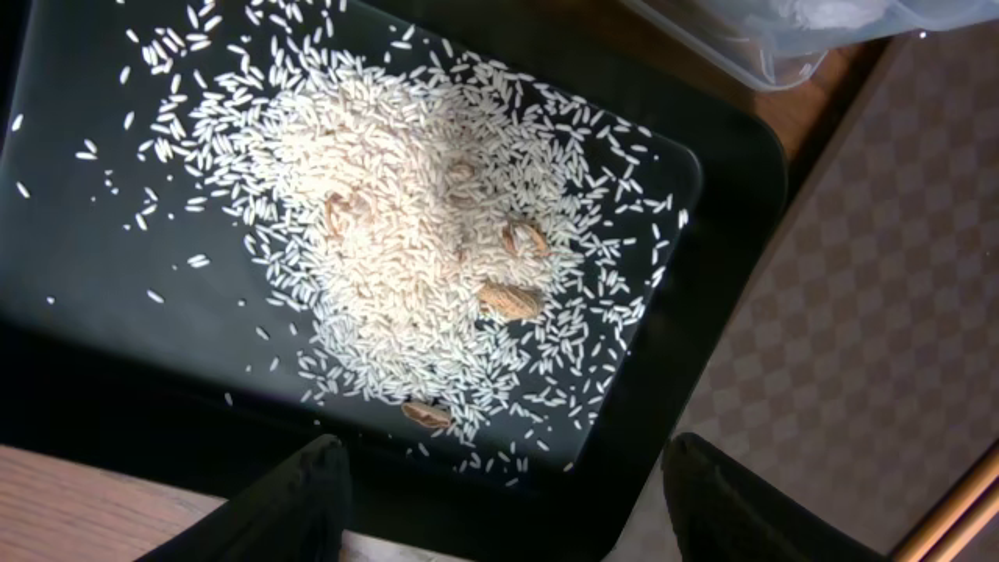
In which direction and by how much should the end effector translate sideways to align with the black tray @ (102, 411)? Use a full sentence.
To line the gripper up with the black tray @ (102, 411), it needs to move 14.5 cm to the left.

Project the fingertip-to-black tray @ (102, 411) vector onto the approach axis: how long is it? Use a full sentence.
Along the gripper's pointing direction, the black tray @ (102, 411) lies ahead of the fingertips by 7.2 cm.

